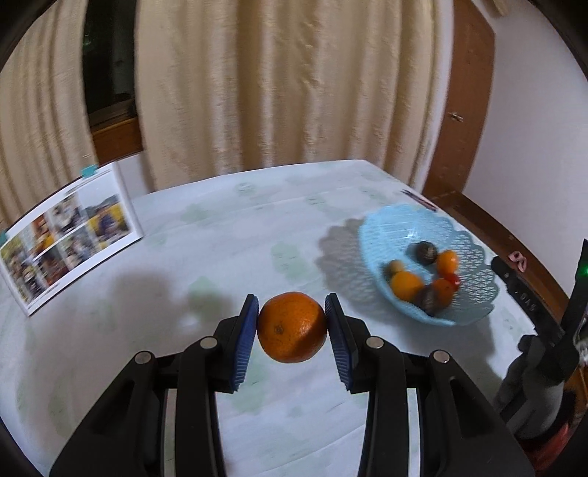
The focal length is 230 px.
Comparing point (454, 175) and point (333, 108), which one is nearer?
point (333, 108)

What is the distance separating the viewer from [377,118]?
765mm

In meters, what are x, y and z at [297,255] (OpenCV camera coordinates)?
(0.008, 0.018, 0.314)

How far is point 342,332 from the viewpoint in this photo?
8.1 cm

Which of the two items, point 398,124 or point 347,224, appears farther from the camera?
point 398,124

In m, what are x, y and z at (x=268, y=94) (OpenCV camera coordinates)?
(-0.061, -0.394, 0.507)

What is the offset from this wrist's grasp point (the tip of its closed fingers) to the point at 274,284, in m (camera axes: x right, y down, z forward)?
(-0.021, 0.018, 0.144)

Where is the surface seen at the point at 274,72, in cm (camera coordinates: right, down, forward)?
(-5.3, -53.3, 56.0)

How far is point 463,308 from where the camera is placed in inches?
8.80

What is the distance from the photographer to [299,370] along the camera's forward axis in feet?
0.636

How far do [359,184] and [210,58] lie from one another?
0.481 meters

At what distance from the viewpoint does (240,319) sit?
0.090 m

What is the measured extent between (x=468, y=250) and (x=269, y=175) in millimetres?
411

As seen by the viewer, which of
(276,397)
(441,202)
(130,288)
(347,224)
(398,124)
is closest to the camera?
(276,397)

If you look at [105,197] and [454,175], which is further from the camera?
[454,175]

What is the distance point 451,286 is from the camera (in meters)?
0.228

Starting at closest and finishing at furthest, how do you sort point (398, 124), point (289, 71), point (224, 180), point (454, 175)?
1. point (224, 180)
2. point (289, 71)
3. point (398, 124)
4. point (454, 175)

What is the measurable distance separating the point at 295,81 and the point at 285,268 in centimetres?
59.5

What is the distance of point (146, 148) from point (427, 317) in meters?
0.658

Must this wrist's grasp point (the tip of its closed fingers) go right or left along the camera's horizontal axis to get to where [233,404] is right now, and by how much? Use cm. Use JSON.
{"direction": "left", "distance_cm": 5.2}

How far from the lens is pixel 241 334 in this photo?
0.081m

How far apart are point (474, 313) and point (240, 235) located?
0.342 m

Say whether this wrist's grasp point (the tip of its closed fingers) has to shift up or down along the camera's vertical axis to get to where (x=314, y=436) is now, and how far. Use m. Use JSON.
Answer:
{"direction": "down", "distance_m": 0.135}

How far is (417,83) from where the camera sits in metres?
0.664

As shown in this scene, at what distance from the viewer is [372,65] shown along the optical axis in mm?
602

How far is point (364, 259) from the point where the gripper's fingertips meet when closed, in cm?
13.2

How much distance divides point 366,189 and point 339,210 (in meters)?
0.121
